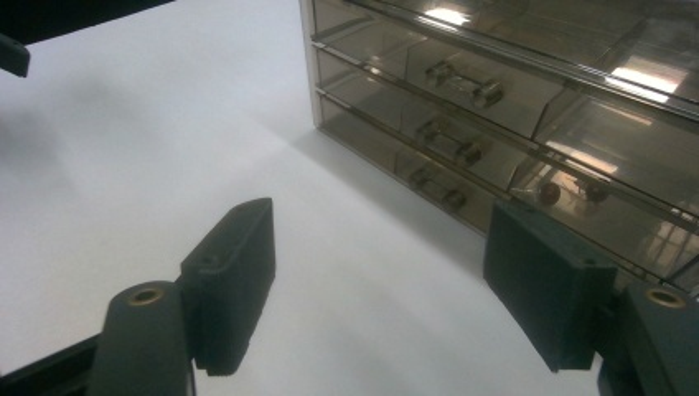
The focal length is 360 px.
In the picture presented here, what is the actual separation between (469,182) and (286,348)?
0.128m

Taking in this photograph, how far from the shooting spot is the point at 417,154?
0.214m

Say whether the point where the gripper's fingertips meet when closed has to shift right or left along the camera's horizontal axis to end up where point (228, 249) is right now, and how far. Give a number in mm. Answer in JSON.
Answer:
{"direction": "left", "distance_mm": 33}

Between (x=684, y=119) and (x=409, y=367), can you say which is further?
(x=409, y=367)

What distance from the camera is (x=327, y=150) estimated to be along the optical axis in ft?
0.876

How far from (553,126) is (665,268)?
0.073 metres

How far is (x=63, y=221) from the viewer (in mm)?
229

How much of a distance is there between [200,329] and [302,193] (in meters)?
0.173

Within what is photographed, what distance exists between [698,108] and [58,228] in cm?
32.0

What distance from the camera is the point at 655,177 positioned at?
0.423 feet

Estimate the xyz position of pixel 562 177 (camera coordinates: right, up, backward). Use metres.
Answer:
(0.094, 0.009, -0.156)

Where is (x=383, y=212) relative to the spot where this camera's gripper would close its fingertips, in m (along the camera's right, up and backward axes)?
(0.013, -0.002, -0.113)

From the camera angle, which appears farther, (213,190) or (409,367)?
(213,190)

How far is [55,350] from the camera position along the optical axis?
0.572 ft

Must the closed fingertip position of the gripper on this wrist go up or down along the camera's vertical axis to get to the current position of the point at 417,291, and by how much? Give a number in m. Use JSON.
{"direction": "down", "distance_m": 0.043}

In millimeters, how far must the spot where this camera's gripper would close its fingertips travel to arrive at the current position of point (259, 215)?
39

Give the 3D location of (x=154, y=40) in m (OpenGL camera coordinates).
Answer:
(-0.223, 0.180, -0.407)

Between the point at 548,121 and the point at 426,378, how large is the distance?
123mm

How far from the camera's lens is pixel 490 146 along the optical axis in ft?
0.573

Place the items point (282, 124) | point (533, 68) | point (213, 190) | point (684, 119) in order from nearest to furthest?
point (684, 119) → point (533, 68) → point (213, 190) → point (282, 124)

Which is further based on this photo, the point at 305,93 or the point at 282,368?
the point at 305,93

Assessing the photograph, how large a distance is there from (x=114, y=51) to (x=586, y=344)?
48.1cm

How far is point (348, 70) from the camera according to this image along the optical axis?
0.726 feet

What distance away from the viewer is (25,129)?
0.298 m

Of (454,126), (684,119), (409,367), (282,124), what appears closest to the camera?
(684,119)

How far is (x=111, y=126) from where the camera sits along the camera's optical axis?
29.8 cm

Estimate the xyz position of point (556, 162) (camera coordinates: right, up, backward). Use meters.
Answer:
(0.090, 0.015, -0.154)
